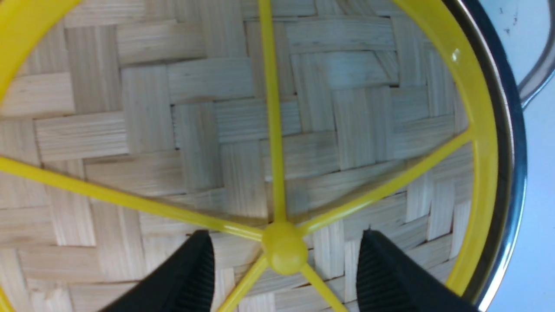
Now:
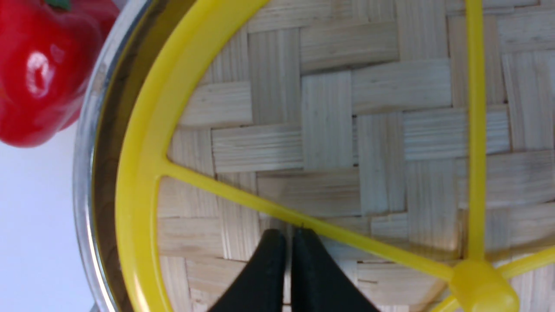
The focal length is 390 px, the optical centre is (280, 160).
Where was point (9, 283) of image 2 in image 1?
out of view
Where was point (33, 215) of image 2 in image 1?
out of view
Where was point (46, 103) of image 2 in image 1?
out of view
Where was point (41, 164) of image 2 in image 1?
out of view
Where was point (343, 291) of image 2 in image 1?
on the gripper
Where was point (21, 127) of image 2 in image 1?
out of view
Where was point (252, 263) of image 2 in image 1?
on the gripper
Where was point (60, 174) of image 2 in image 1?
out of view
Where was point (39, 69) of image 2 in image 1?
out of view
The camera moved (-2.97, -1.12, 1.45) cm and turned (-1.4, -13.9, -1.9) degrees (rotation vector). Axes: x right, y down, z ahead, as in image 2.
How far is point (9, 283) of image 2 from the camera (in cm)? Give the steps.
Same point in image 1: out of view, so can't triangulate
Estimated depth ≈ 26.1 cm
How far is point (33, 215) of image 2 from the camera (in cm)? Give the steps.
Same point in image 1: out of view, so can't triangulate
Estimated depth ≈ 25.0 cm
